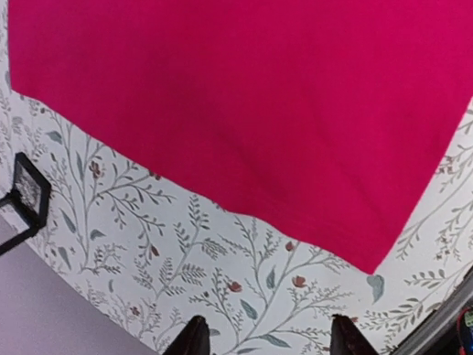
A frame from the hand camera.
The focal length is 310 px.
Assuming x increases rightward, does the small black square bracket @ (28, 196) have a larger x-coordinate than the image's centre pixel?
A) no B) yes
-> A
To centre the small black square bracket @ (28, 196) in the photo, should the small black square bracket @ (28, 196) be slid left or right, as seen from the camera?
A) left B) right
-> B
